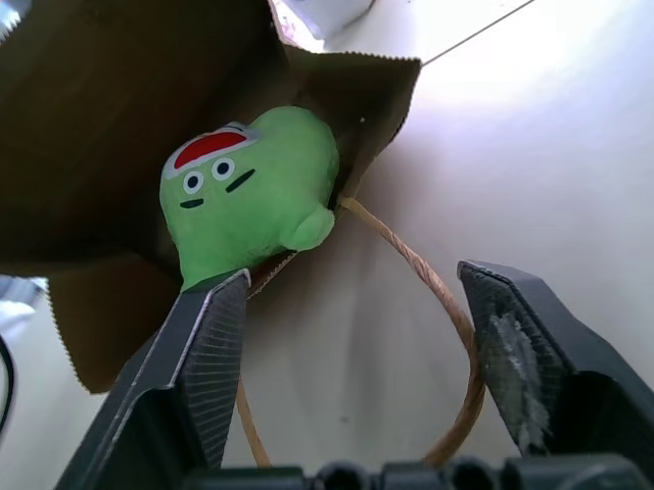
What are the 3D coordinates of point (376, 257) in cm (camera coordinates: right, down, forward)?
(2.7, 0.6, 20.0)

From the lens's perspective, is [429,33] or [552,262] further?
[429,33]

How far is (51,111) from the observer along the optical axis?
192 millimetres

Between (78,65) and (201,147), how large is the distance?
0.07 metres

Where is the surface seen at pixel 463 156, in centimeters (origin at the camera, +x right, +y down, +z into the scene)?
(6.9, -4.3, 19.6)

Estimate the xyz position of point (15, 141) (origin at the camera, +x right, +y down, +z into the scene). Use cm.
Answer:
(-14.7, -5.0, 19.0)

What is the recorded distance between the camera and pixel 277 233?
176mm

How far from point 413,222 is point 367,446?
10.2 centimetres

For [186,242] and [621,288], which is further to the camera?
[186,242]

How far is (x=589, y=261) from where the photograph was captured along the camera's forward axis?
13.5cm

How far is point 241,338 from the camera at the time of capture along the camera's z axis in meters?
0.09

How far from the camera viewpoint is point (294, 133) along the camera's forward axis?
18.9cm

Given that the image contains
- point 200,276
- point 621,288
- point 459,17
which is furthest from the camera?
point 459,17

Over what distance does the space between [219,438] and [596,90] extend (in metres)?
0.19

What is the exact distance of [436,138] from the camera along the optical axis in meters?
0.21

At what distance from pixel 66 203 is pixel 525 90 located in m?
0.25

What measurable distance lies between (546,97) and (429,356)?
12.9 centimetres

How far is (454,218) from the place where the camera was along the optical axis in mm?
181

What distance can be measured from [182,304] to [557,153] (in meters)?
0.16

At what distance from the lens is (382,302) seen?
183 mm

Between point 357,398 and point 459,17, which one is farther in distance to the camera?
point 459,17

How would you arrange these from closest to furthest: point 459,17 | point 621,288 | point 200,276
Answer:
point 621,288, point 200,276, point 459,17

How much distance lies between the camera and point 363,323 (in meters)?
0.18
